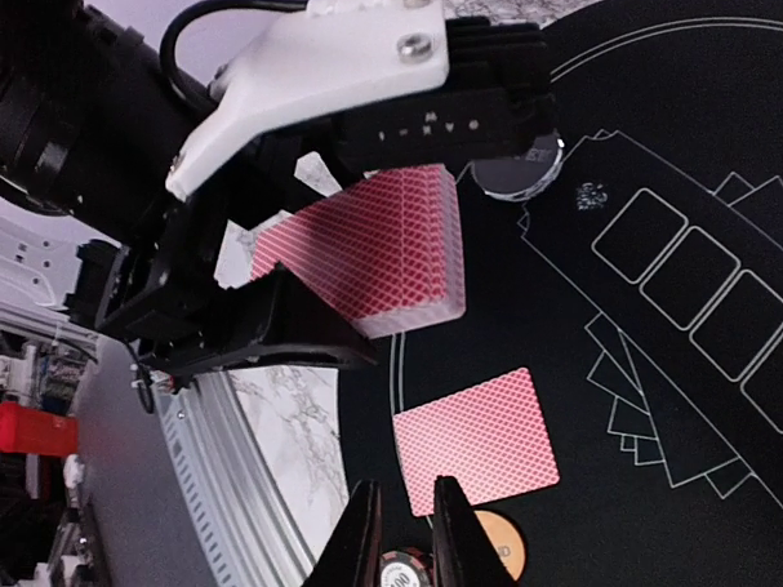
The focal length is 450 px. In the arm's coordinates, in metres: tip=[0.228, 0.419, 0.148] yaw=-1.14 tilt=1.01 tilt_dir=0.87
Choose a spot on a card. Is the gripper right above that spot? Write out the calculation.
Card: pixel (483, 435)
Going straight down, the gripper lands at: (560, 469)
Gap right in the image: about -0.041 m
Gap up in the image: about 0.021 m
Image right, in the arm's axes = (cos(yaw), sin(yaw)) = (cos(-1.14), sin(-1.14)) = (0.418, -0.909)
Image up, in the arm's axes = (-sin(yaw), cos(yaw)) = (0.909, 0.418)
Move = gap right * image right + gap up * image up = -0.041 * (0.418, -0.909) + 0.021 * (0.909, 0.418) = (0.002, 0.046) m
Target = tip + move = (0.228, 0.419) + (0.002, 0.046) = (0.230, 0.465) m
Length of the move = sqrt(0.002^2 + 0.046^2) = 0.046 m
Lined up (within 0.02 m)? 0.046 >= 0.02, so no
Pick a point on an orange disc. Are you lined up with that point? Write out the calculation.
Orange disc: pixel (508, 542)
Going straight down, the gripper lands at: (560, 469)
Gap right in the image: about -0.027 m
Gap up in the image: about -0.037 m
Image right, in the arm's axes = (cos(yaw), sin(yaw)) = (cos(-1.14), sin(-1.14)) = (0.418, -0.909)
Image up, in the arm's axes = (-sin(yaw), cos(yaw)) = (0.909, 0.418)
Move = gap right * image right + gap up * image up = -0.027 * (0.418, -0.909) + (-0.037) * (0.909, 0.418) = (-0.045, 0.009) m
Target = tip + move = (0.228, 0.419) + (-0.045, 0.009) = (0.183, 0.428) m
Length of the move = sqrt((-0.045)^2 + 0.009^2) = 0.046 m
Lined up (within 0.02 m)? 0.046 >= 0.02, so no
